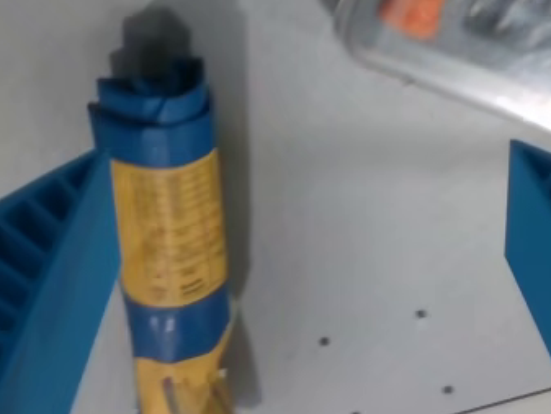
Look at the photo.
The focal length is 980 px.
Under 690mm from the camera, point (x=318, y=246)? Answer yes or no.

Yes

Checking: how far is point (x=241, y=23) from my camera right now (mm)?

298mm.

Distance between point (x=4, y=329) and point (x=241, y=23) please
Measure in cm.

Just about 19.6cm.

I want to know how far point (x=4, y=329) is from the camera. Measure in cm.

Roughly 11.5cm.

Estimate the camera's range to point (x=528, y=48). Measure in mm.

The camera is 283mm from point (x=528, y=48).

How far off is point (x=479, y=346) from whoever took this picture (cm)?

That's 35.7cm.

